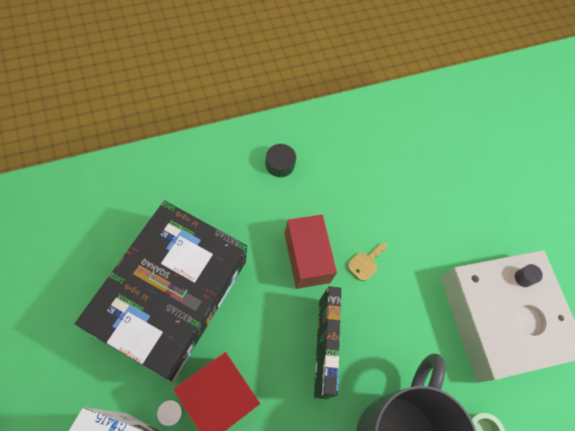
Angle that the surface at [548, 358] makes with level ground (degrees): 0
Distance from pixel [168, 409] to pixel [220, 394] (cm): 6.3
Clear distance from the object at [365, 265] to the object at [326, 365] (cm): 3.4
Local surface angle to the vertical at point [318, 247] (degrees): 90
